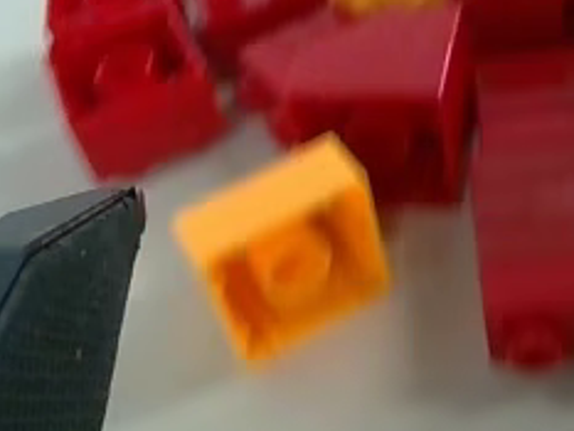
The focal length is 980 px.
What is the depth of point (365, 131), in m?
0.174
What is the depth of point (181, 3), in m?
0.227
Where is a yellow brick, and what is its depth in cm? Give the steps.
Pixel: (282, 247)
Edges: (212, 294), (373, 208)
Span in the image = √((373 - 212)² + (294 - 208)²) = 183 px
Real span ≈ 2.9 cm
Distance = focal length · real span / span in the image = 980 · 2.9 / 183 = 15.5 cm
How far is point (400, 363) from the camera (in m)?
0.179
